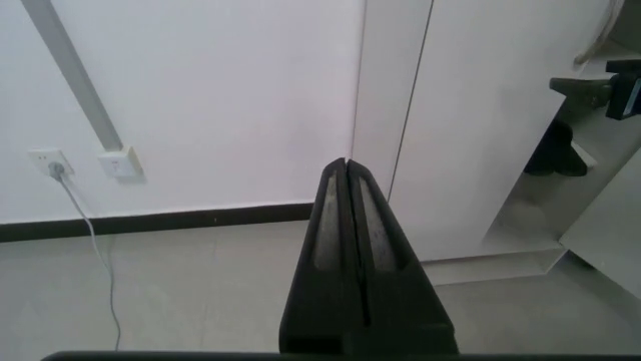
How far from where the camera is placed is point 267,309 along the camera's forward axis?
0.71m

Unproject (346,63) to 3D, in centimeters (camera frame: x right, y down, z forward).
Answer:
(5.3, -22.5, 60.6)

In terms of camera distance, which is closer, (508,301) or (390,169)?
(390,169)

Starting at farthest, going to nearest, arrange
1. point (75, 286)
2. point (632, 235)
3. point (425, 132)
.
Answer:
point (75, 286) > point (632, 235) > point (425, 132)

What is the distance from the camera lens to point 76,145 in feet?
2.10

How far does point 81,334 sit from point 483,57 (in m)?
0.86

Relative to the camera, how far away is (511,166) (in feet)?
1.67

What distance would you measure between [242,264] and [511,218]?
64.0cm

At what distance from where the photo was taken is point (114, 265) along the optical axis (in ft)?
2.47

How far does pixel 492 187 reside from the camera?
53.8 centimetres

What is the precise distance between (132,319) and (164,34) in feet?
1.86

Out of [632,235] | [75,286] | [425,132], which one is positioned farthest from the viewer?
[75,286]

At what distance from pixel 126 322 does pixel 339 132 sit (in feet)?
1.96

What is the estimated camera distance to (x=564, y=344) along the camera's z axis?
27.58 inches

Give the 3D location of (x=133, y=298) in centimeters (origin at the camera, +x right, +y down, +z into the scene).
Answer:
(-40.1, 24.6, 71.0)

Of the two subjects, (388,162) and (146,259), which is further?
(146,259)

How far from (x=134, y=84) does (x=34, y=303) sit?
20.74 inches

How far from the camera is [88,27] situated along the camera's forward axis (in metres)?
0.52

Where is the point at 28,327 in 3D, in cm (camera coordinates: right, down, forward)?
(-59.2, 29.1, 66.7)

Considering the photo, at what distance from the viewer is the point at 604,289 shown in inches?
31.13

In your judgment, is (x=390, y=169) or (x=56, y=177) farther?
(x=56, y=177)

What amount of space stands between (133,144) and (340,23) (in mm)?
462

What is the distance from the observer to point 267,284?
744 millimetres
